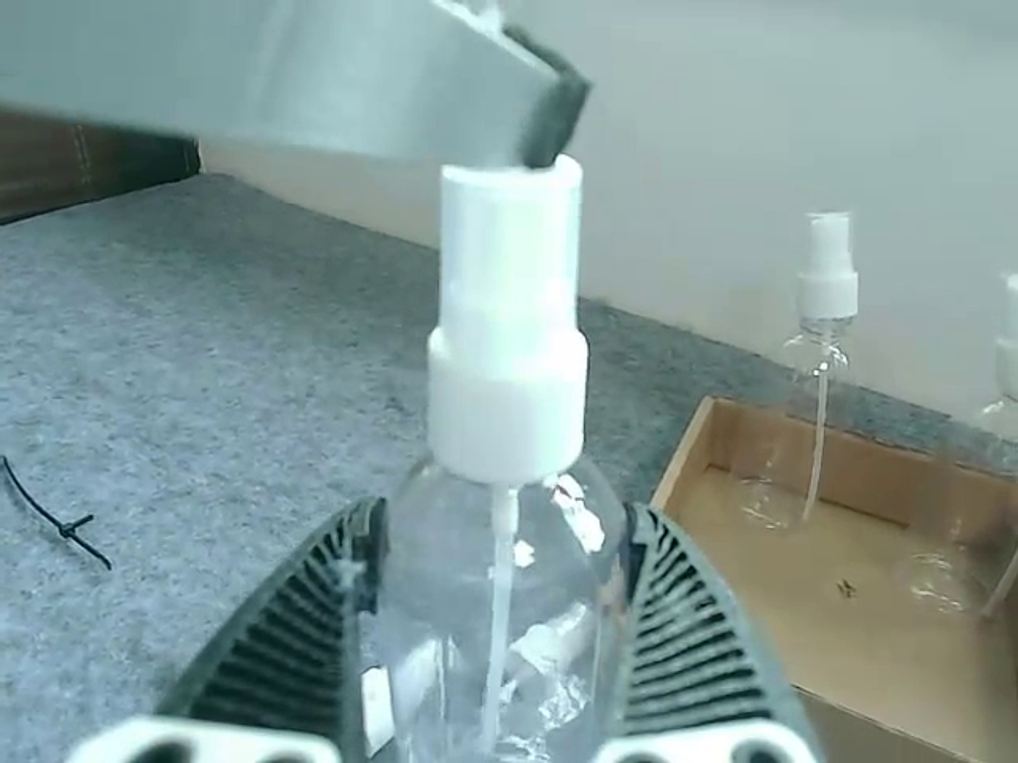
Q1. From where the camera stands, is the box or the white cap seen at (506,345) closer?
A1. the white cap

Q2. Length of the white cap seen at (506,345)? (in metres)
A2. 0.044 m

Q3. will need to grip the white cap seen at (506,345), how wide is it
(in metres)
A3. 0.019 m

